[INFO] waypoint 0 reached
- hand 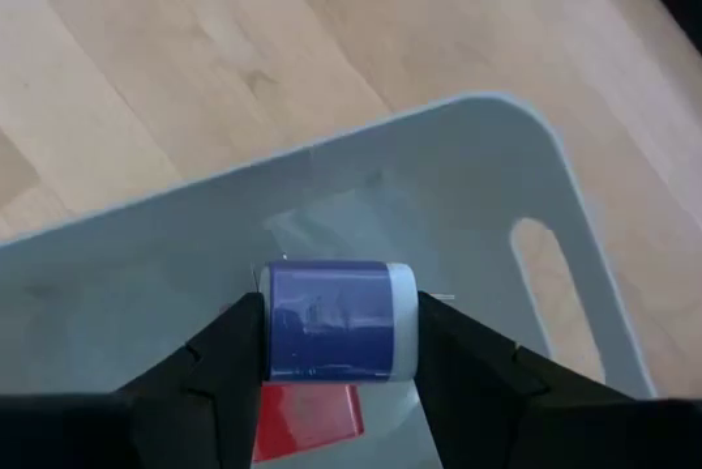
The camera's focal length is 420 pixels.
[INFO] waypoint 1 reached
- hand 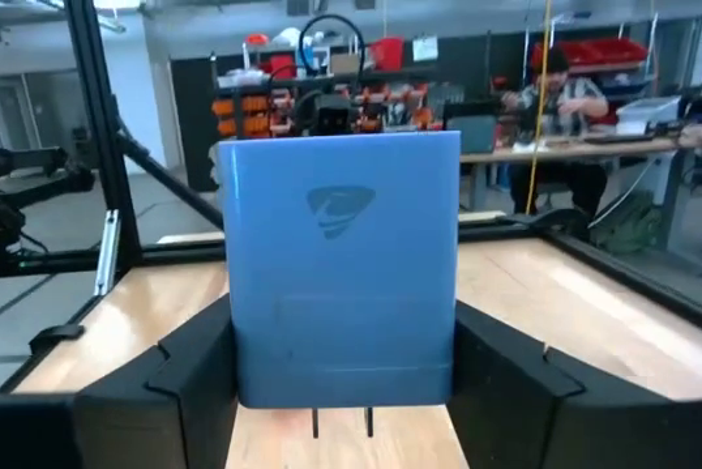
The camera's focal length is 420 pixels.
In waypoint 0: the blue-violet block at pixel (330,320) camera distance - 91 millimetres
